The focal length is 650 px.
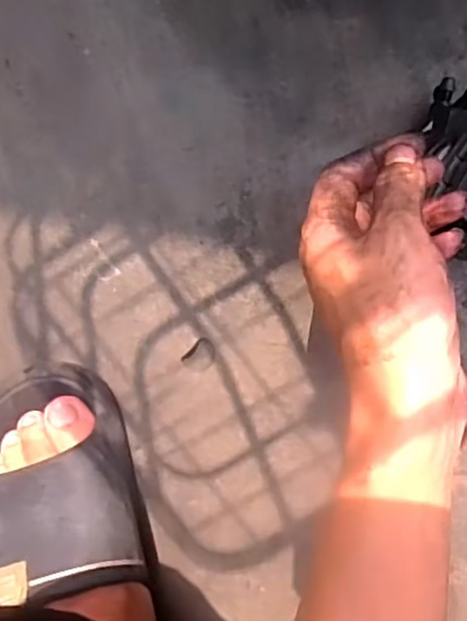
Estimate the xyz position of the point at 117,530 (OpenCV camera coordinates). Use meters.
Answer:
(-0.072, 0.137, 0.418)

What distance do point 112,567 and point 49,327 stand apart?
6.58 inches

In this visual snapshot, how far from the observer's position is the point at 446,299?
260 mm

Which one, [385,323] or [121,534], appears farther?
[121,534]

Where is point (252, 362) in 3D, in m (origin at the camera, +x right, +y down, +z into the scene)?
(0.013, 0.036, 0.456)

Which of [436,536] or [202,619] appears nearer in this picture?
[436,536]

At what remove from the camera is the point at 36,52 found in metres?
0.45

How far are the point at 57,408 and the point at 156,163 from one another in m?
0.18

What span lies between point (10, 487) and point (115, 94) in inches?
10.63

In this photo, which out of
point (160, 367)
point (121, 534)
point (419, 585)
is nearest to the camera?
point (419, 585)

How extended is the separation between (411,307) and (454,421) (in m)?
0.05

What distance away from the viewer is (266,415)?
0.46 metres

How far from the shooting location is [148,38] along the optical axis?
1.460 ft

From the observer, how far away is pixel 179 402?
0.46 meters

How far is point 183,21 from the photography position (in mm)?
443

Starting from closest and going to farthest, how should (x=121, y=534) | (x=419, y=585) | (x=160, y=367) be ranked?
(x=419, y=585) → (x=121, y=534) → (x=160, y=367)

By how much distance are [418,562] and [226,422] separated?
8.85 inches

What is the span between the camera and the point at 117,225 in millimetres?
462

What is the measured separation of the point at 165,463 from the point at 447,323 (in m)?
0.27

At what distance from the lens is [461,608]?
454 mm

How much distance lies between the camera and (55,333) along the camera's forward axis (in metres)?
0.47

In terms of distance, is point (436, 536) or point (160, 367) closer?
point (436, 536)

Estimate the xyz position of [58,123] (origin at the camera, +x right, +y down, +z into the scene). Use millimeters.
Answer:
(-123, -132, 459)
